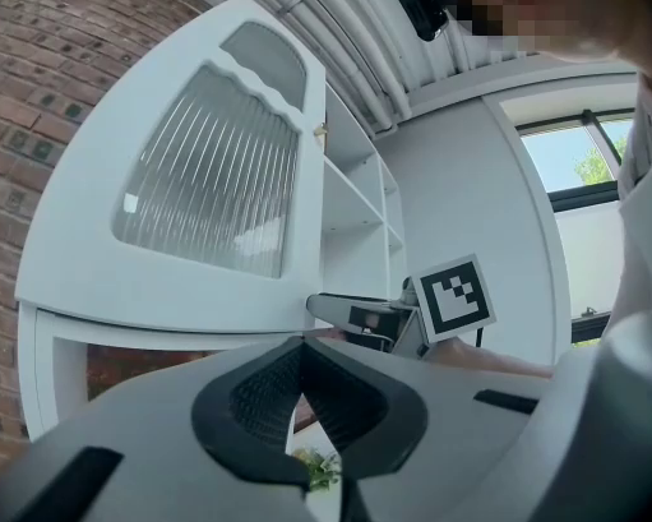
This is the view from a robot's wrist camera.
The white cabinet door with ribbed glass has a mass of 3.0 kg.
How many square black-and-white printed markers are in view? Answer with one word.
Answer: One
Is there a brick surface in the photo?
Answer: Yes, there is.
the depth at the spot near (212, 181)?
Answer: Approximately 6.4 inches.
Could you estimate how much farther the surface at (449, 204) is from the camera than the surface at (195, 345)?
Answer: Approximately 36.8 inches.
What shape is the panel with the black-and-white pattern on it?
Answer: It is square.
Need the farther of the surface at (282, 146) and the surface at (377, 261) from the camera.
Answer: The surface at (377, 261).
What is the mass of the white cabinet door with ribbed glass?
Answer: The white cabinet door has a mass of 3.0 kg.
